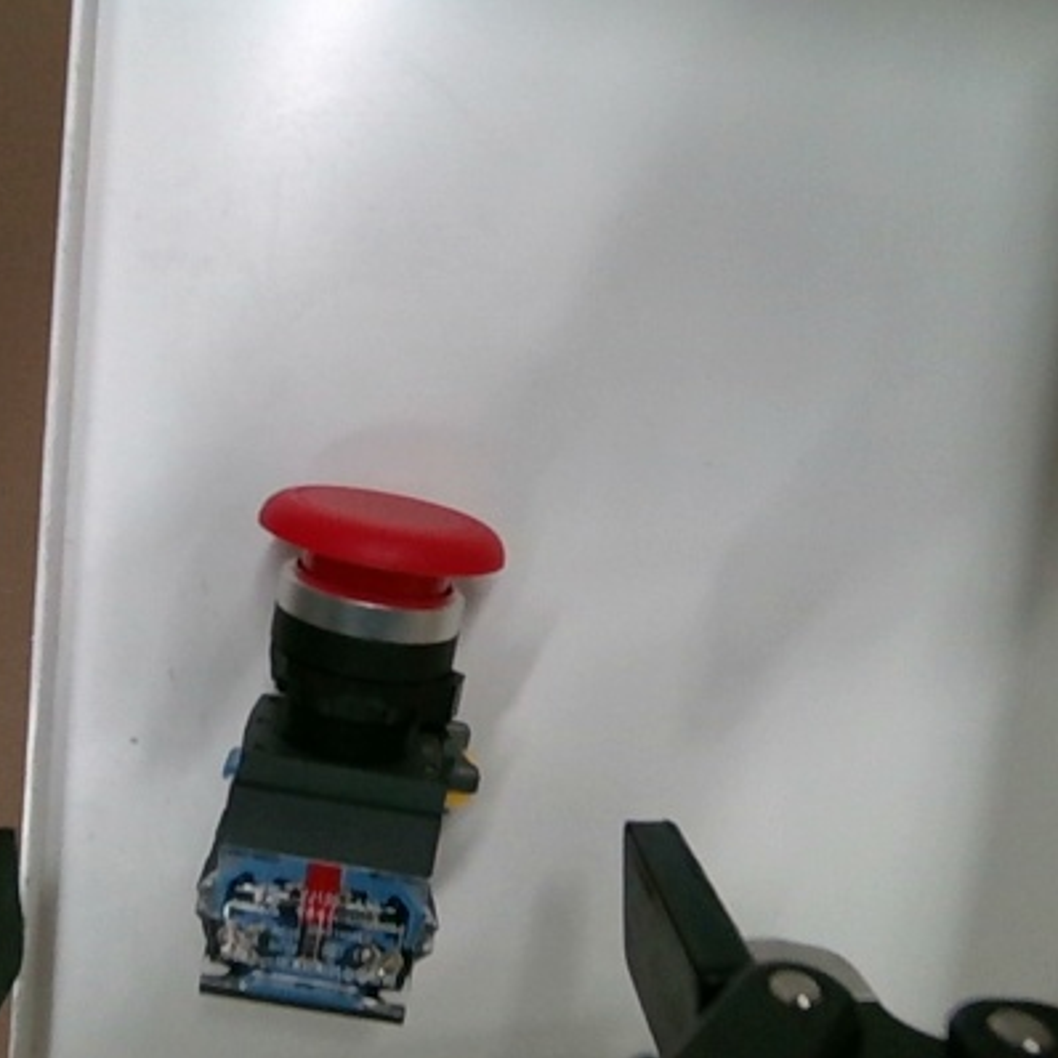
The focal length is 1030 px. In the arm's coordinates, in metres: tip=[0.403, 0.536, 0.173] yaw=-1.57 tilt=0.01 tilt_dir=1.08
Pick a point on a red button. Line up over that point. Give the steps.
Red button: at (378, 546)
Going straight down, the gripper lands at: (321, 843)
Offset right in the picture ~ 0.010 m
Offset up in the picture ~ 0.050 m
Picture right, in the arm's axes = (cos(yaw), sin(yaw)) = (cos(-1.57), sin(-1.57)) = (0.001, -1.000)
Picture up, in the arm's axes = (-sin(yaw), cos(yaw)) = (1.000, 0.001)
Move = offset right * picture right + offset up * picture up = 0.010 * (0.001, -1.000) + 0.050 * (1.000, 0.001) = (0.050, -0.010) m
Target = tip + move = (0.403, 0.536) + (0.050, -0.010) = (0.453, 0.526) m
Length of the move = sqrt(0.050**2 + (-0.010)**2) = 0.051 m
Lined up to begin with (within 0.02 m)? 0.051 >= 0.02, so no
